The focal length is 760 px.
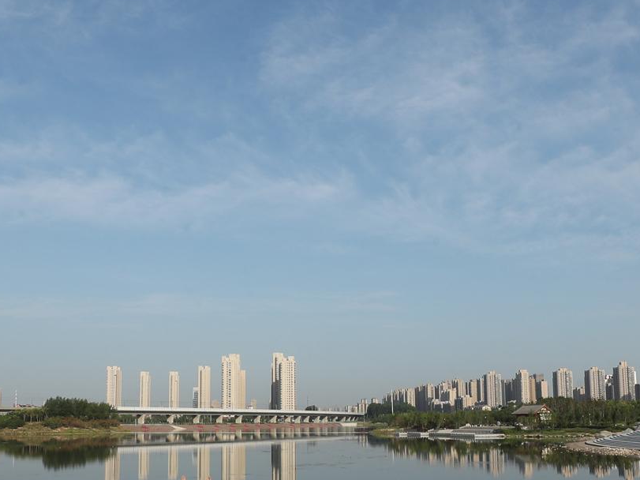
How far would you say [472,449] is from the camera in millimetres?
69760

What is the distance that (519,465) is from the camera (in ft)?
167

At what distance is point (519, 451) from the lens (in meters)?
64.6

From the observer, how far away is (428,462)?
56619mm

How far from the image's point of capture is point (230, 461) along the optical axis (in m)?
59.7

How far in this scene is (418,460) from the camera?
194 ft
